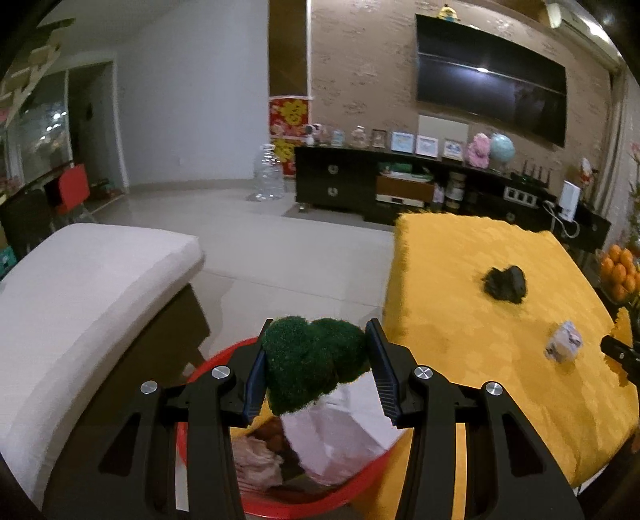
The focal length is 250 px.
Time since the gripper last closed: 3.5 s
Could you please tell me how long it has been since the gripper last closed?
It has been 3.5 s since the gripper last closed.
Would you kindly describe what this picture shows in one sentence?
A black gripper holds a dark green fuzzy object over a red-rimmed bin of rubbish in a living room, beside a yellow-covered surface with crumpled items on it and a television on the far wall.
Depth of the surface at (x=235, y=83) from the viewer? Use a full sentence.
From where the picture was taken, the surface at (x=235, y=83) is about 1.56 m away.
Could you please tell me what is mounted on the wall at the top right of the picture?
It is a flat-screen television.
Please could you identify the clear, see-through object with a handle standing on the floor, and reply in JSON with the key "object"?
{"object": "large plastic bottle"}
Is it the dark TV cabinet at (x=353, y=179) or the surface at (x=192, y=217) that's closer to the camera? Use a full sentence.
From the camera's viewpoint, the closer of the dark TV cabinet at (x=353, y=179) and the surface at (x=192, y=217) is the dark TV cabinet at (x=353, y=179).
